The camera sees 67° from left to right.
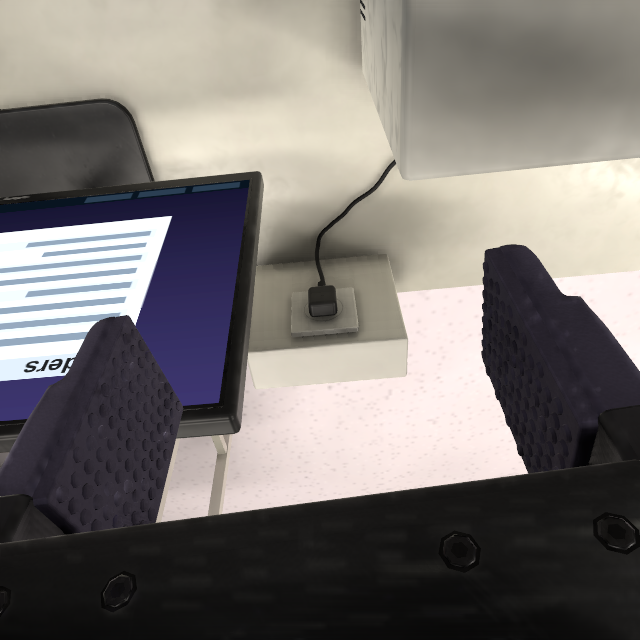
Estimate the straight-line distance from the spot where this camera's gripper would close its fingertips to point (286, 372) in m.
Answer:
0.49

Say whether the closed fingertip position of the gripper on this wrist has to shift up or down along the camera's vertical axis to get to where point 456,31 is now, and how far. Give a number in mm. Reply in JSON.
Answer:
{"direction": "up", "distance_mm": 170}

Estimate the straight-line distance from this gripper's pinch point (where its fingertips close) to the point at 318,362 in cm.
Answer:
47.6

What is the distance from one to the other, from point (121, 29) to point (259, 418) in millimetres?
2029

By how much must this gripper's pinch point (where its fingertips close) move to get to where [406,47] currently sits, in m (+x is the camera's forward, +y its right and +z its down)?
(0.153, 0.052, -0.164)

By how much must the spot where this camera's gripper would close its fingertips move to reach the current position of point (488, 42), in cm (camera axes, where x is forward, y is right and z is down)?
(15.0, 9.9, -16.6)

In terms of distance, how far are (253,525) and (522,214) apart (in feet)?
2.35

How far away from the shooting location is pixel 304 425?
8.000ft

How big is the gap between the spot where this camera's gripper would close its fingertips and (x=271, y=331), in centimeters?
48.8

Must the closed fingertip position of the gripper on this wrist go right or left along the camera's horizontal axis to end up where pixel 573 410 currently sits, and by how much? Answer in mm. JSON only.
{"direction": "right", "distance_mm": 42}

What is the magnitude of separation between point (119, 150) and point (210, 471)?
235.1 centimetres

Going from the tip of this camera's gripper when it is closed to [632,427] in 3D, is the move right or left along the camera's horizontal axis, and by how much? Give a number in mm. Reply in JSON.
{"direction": "right", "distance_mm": 47}

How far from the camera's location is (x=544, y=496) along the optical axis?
60mm

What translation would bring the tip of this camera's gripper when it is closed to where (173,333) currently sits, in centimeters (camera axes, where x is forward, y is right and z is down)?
(22.2, -10.5, 0.5)

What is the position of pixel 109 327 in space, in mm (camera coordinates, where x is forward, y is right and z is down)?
(120, -52, 2)

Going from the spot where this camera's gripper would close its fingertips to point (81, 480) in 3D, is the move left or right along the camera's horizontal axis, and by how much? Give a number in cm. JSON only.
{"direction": "left", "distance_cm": 4.5}

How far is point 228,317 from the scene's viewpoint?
1.182 feet

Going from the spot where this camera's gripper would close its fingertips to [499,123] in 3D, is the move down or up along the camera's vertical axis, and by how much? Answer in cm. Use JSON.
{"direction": "up", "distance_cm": 13.1}

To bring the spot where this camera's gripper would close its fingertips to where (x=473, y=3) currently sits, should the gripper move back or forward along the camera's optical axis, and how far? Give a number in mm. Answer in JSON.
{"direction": "forward", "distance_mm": 138}

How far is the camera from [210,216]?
0.46m
